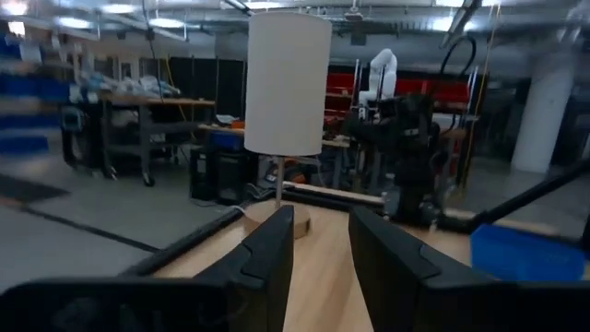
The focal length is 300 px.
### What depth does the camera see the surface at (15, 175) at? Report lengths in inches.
137.1 inches

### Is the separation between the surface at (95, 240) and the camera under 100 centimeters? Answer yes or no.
no

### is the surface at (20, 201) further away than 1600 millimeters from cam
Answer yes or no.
yes

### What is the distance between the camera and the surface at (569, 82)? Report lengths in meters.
4.268 meters

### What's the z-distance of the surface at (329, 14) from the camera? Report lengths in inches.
184.4 inches

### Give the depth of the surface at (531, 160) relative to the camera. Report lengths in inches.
179.0 inches

